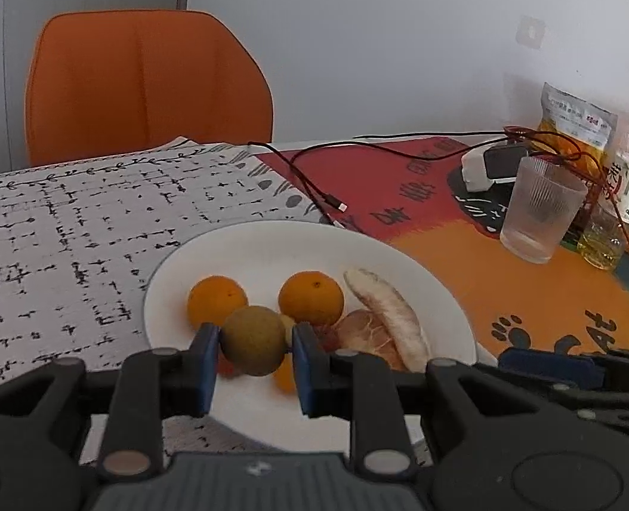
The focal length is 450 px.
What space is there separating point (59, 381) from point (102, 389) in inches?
0.42

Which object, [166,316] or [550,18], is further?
[550,18]

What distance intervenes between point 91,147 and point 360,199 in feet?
1.433

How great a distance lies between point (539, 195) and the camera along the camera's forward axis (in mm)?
440

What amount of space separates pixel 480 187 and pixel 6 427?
0.631m

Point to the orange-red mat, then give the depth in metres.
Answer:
(441, 235), 0.483 metres

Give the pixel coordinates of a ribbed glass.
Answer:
(541, 208)

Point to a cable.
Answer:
[304, 181]

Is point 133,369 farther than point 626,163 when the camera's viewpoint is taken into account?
No

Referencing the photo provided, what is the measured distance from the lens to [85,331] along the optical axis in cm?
25.8

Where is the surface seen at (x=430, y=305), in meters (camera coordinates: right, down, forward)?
(0.084, 0.036, 0.311)

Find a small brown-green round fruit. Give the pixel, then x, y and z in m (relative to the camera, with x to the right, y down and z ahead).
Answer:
(253, 339), at (-0.020, 0.028, 0.147)

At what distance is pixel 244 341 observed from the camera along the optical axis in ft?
0.481

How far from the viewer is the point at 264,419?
23.3cm

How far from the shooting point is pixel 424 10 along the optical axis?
0.824 m

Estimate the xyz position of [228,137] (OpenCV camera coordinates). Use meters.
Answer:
(-0.160, -0.222, 0.808)

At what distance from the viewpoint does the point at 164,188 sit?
1.396 ft

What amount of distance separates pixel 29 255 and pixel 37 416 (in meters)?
0.296

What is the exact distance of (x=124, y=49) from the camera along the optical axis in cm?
67.1

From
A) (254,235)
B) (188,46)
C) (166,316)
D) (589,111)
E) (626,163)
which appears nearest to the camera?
(166,316)

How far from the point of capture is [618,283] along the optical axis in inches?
19.09

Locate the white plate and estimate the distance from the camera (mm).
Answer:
(202, 259), 300 mm

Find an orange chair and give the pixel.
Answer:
(148, 86)
